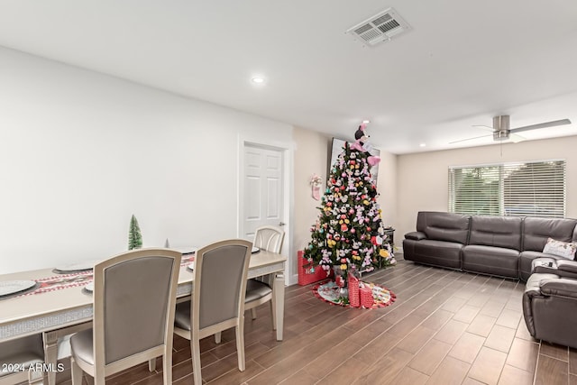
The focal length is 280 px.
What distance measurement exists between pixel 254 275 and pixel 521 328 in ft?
9.32

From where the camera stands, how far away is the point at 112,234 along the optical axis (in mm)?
2621

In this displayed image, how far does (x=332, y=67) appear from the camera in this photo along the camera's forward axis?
242 cm

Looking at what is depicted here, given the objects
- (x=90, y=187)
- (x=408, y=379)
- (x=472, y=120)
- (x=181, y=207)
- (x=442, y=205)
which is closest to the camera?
(x=408, y=379)

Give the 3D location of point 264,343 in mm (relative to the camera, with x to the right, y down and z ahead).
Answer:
(-224, 1411, 2627)

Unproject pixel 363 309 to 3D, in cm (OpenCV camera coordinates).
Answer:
(92, 143, 342)

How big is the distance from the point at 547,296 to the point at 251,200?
128 inches

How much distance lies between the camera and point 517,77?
8.38 ft

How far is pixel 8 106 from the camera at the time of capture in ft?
7.07

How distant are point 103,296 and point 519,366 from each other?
306cm

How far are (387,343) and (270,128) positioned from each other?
9.68 feet

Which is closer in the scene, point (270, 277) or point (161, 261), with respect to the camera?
point (161, 261)

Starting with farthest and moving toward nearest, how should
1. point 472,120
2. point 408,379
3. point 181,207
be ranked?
point 472,120, point 181,207, point 408,379

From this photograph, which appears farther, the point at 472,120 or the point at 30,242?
the point at 472,120

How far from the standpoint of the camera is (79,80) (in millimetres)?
2467

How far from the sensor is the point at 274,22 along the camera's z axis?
1795 millimetres

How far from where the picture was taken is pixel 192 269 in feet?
7.16

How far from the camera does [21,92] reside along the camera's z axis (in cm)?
221

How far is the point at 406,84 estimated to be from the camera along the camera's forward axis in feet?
9.04

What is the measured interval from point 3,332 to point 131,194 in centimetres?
156

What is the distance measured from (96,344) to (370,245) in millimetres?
2962

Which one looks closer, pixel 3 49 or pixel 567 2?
pixel 567 2

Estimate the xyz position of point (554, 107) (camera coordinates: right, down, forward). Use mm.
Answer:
(3172, -1012, 3348)
